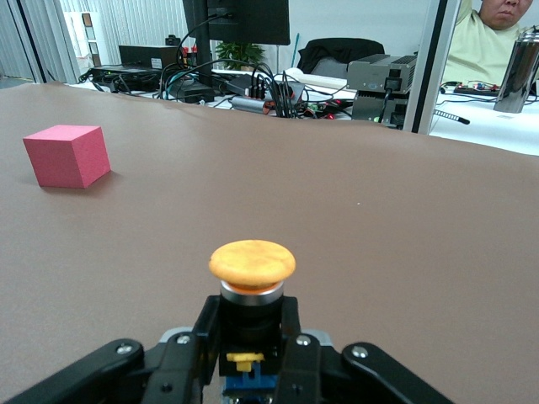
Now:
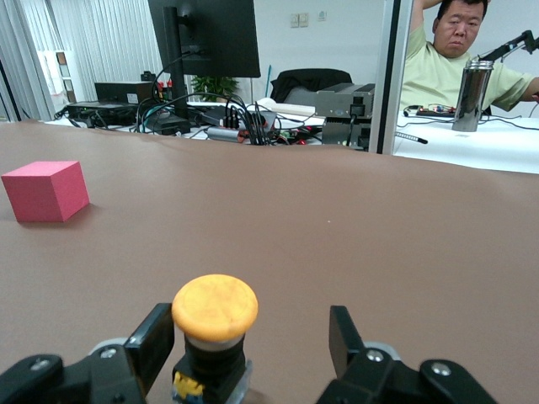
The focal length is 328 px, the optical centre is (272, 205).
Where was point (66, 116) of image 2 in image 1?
[90, 79]
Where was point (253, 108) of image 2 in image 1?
[280, 77]
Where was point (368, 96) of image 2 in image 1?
[406, 69]
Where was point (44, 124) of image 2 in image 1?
[68, 87]
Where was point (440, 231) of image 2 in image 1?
[480, 222]
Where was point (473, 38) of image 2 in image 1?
[526, 8]
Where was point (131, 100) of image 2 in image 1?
[155, 65]
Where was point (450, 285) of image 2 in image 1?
[491, 283]
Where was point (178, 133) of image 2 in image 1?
[202, 101]
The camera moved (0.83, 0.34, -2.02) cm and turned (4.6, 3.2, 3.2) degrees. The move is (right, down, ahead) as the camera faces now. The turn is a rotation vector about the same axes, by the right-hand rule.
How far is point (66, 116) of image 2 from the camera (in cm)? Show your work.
In image 1: (90, 79)
Lens distortion: small
Corrected for the turn = (90, 79) rotated by (-4.6, -3.2, -3.2) degrees = (64, 116)
Disparity in x = 64 - 66 = -2 px, too small to triangulate
Depth ≈ 117.0 cm
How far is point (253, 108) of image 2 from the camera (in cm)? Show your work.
In image 1: (280, 77)
Lens distortion: small
Corrected for the turn = (280, 77) rotated by (-4.6, -3.2, -3.2) degrees = (255, 107)
Disparity in x = 255 - 253 = 2 px, too small to triangulate
Depth ≈ 88.1 cm
